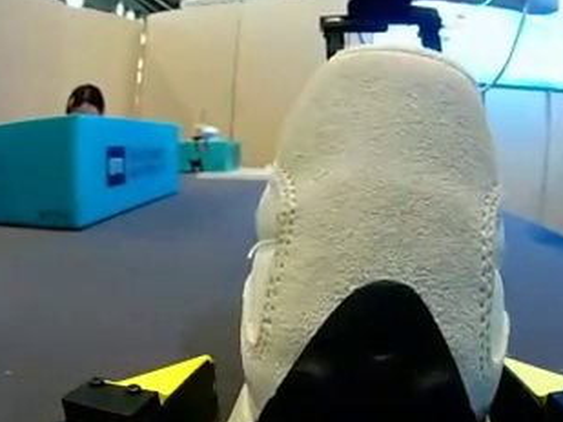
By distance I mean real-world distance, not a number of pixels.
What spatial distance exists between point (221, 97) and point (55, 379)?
247.2cm

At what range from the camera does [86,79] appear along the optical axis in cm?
231.8

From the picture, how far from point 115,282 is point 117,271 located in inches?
1.02

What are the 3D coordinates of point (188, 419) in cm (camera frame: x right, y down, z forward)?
(-2.6, 5.3, 8.8)

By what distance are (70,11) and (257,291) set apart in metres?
2.795

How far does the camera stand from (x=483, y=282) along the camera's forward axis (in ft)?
0.194

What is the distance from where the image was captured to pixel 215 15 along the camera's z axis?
7.833 feet

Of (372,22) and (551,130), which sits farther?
(551,130)

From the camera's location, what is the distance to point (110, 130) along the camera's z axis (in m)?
0.499

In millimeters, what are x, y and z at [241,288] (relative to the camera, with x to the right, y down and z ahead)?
(-30, 56, 277)

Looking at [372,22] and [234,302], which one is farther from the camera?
[372,22]

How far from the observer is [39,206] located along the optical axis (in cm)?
43.9

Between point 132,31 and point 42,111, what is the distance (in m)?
0.965

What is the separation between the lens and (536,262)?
1.064ft

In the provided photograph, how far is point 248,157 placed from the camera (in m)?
2.434

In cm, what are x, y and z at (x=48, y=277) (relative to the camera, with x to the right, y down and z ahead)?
(-19.8, 5.2, 27.6)

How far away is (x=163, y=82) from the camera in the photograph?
259.7 cm

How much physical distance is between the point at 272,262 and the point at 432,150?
1.45 inches

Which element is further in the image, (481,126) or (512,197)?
(512,197)

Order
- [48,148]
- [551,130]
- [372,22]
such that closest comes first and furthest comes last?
[372,22], [48,148], [551,130]

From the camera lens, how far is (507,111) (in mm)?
1913

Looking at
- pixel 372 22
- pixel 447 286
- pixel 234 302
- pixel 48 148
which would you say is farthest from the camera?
pixel 48 148

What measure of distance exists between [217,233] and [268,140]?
1.998 meters
